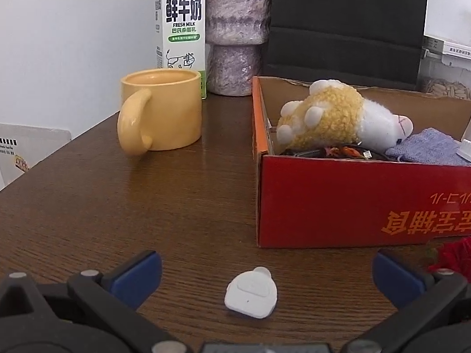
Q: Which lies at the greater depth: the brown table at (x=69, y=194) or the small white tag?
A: brown table
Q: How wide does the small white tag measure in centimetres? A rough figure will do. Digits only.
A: 3
